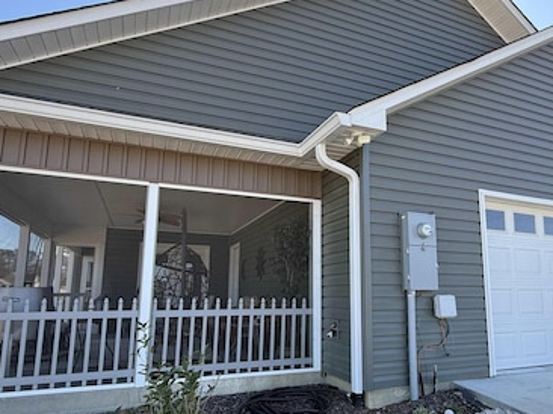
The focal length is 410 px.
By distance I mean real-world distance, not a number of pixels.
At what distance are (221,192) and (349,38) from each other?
3.03 metres

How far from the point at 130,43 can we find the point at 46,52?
2.82ft

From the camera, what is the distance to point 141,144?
14.5 ft

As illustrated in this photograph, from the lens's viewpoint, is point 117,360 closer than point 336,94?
Yes

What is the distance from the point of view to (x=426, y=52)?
20.8 ft

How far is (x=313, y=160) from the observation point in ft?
15.7

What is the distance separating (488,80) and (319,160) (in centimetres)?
266

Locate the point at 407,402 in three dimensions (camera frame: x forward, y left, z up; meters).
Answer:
(3.87, -1.32, -1.97)

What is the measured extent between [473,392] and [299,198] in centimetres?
285

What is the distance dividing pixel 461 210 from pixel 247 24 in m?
3.57

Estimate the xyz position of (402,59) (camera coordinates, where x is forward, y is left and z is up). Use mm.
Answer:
(6131, -1913, 2179)

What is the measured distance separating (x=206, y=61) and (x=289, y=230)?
2386 mm

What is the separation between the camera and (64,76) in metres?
4.71

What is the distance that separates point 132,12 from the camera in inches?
185

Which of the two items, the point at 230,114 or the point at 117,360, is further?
the point at 230,114

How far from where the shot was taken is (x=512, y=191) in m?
5.02

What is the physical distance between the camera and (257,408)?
377cm

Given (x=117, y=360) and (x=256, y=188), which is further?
(x=256, y=188)

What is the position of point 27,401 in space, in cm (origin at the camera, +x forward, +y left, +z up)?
(380, 220, -176)

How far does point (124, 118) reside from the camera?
4068 millimetres

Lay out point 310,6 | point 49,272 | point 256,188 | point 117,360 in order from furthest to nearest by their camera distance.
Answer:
point 49,272
point 310,6
point 256,188
point 117,360

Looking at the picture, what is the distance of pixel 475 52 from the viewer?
6691 millimetres

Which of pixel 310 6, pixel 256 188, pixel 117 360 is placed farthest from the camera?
pixel 310 6
